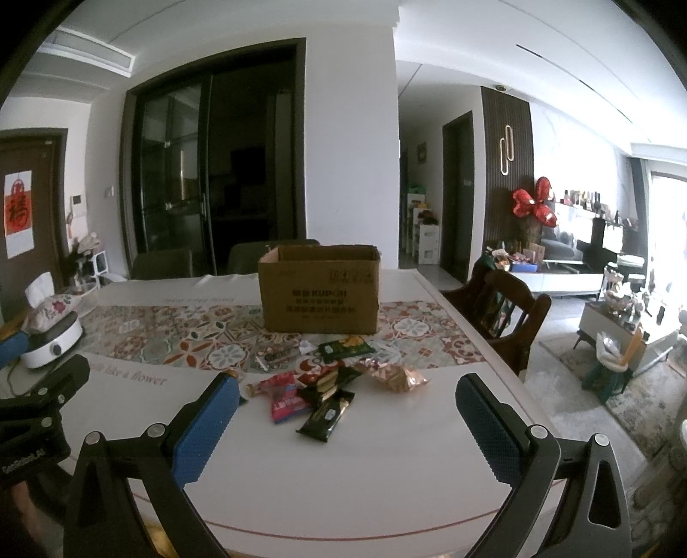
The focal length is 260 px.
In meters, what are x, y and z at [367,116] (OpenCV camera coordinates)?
(0.124, -1.114, 1.368)

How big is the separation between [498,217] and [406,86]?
1.782 m

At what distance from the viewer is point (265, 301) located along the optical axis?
502mm

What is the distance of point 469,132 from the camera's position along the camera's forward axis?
2416 mm

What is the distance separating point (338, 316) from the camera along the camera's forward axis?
1.659 feet

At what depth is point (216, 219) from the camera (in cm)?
170.3

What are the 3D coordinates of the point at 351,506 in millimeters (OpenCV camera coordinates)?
(4, 205, 197)

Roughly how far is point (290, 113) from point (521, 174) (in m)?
2.323

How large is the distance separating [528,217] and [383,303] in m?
2.507

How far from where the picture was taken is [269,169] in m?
1.648

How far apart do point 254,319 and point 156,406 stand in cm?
31.6

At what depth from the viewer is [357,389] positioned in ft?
1.216

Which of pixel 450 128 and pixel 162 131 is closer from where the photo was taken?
pixel 162 131

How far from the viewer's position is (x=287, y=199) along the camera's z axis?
167.4cm

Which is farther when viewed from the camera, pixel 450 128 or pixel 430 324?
pixel 450 128

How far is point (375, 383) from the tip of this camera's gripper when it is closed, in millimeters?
272

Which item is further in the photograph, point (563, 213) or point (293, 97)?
point (563, 213)

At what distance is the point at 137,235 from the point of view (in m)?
1.615

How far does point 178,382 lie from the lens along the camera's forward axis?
0.360 metres

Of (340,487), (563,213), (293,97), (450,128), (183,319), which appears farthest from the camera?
(450,128)

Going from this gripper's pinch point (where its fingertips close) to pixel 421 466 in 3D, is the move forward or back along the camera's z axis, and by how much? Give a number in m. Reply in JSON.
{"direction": "forward", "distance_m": 0.110}

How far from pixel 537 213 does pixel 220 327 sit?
109.84 inches

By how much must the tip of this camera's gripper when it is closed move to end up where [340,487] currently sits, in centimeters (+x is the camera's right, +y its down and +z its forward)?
(-0.9, 16.0, 9.0)

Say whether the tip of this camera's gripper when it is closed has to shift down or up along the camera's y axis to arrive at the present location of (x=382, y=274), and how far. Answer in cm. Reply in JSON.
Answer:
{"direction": "up", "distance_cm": 10.8}

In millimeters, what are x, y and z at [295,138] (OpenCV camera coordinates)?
(-329, -982, 1423)

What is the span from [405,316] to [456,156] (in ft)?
10.871

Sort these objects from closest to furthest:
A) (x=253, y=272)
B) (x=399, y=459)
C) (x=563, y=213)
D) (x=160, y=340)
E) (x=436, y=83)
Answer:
(x=399, y=459)
(x=160, y=340)
(x=253, y=272)
(x=436, y=83)
(x=563, y=213)
